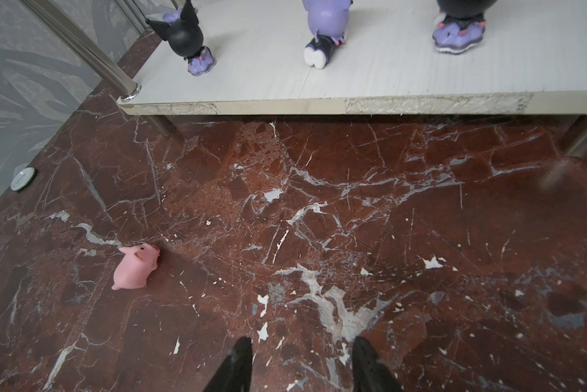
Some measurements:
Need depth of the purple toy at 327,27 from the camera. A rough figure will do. 198 mm.
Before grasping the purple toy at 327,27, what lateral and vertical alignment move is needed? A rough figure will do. 21 mm to the right, then 129 mm up.
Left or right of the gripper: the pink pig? Left.
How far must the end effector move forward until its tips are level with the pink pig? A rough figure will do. 125 mm.
